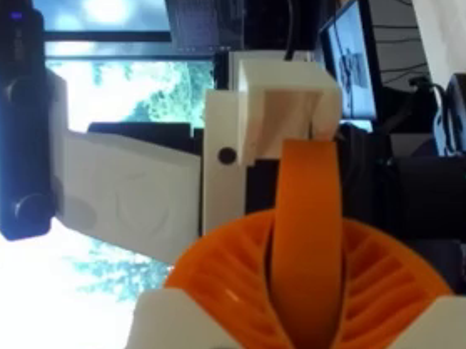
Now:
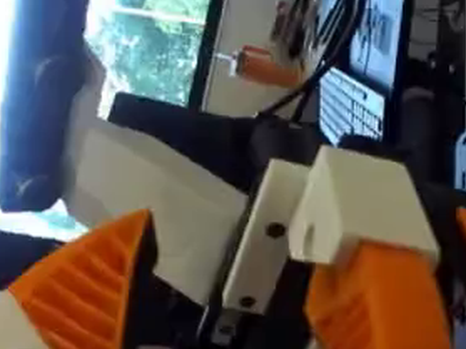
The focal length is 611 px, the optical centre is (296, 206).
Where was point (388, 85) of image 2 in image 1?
[372, 114]
